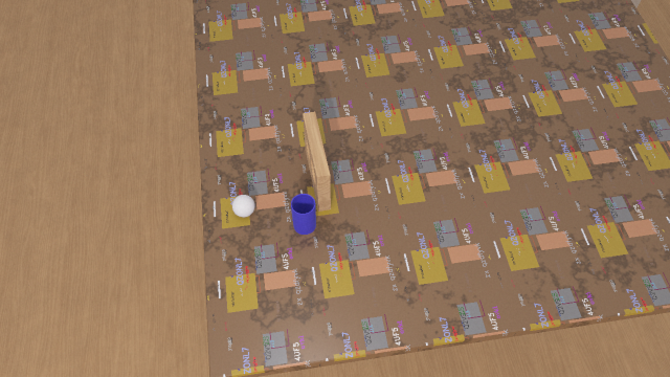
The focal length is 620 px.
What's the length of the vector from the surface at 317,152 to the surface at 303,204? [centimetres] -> About 10.4 cm
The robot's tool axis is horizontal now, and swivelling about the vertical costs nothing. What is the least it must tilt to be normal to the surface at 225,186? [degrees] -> About 90 deg
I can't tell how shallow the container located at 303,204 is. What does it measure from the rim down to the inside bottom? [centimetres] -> About 7.0 cm
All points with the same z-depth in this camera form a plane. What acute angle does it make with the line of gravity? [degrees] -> About 56 deg
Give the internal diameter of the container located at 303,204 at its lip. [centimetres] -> About 4.1 cm
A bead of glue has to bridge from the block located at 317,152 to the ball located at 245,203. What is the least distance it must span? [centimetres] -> About 11.9 cm
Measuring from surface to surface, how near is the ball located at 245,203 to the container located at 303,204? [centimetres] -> About 7.7 cm
